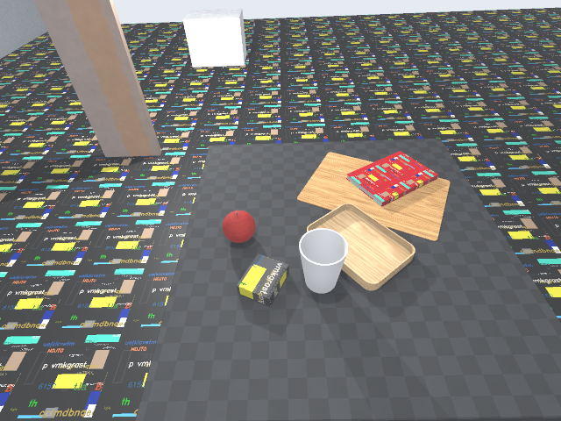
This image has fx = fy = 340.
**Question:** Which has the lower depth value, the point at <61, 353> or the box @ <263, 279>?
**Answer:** the box @ <263, 279>

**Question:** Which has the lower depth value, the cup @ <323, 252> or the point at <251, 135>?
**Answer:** the cup @ <323, 252>

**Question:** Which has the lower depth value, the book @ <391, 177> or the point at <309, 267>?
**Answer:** the point at <309, 267>

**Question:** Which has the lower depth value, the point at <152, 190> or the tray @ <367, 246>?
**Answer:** the tray @ <367, 246>

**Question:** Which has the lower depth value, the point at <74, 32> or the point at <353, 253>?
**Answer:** the point at <353, 253>

